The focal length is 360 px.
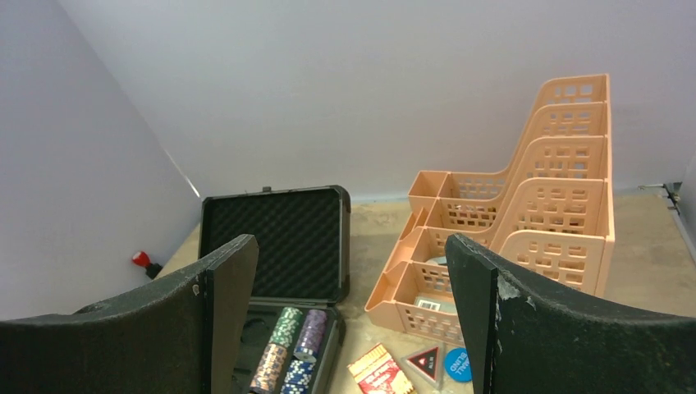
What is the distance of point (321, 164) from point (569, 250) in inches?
24.92

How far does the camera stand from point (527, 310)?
80 mm

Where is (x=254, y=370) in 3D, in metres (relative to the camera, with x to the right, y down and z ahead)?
(-0.160, 0.267, 0.565)

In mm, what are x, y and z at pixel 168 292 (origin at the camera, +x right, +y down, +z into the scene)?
(-44, 21, 84)

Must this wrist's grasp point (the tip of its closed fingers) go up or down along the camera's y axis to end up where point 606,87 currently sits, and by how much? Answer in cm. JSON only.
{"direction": "up", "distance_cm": 16.7}

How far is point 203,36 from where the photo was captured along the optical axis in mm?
732

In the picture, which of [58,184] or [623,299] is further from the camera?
[58,184]

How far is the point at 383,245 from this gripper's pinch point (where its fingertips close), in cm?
61.3

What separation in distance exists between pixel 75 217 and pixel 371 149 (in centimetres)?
68.9

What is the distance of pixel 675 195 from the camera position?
2.143ft

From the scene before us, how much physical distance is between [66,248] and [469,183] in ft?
2.90

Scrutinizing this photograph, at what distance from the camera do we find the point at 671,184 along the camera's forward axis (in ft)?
2.15

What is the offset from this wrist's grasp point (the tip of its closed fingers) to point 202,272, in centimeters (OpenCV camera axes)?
(-4.0, 0.4, -5.2)

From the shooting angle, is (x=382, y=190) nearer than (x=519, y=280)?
No

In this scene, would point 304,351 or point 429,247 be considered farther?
point 429,247

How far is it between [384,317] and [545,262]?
300 millimetres

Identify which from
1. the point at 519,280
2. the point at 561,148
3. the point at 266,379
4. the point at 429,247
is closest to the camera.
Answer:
the point at 519,280

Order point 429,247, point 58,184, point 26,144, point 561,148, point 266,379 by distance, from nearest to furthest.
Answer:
1. point 561,148
2. point 266,379
3. point 429,247
4. point 26,144
5. point 58,184

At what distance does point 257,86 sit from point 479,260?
0.76 meters

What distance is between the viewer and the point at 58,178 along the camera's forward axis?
0.77m

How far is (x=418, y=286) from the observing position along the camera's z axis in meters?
0.61

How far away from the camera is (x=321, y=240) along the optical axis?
2.187 ft

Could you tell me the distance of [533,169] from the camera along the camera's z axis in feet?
1.53

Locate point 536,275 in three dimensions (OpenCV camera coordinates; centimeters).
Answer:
(5.0, 2.0, 9.7)

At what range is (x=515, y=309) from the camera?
8.5 cm

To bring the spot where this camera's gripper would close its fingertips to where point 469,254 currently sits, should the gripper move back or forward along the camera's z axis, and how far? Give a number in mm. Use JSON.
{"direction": "back", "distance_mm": 31}

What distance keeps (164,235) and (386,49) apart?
79.3cm
